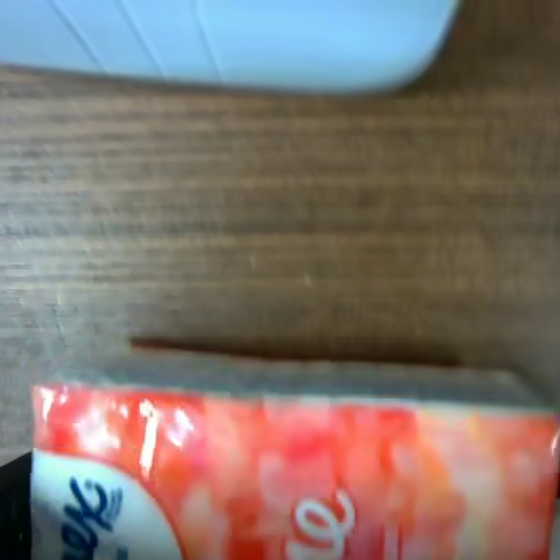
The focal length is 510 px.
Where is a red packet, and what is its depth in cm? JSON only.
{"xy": [217, 458], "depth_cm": 7.3}
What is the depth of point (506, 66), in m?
0.096
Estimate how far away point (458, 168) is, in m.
0.097
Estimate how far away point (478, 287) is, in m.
0.098
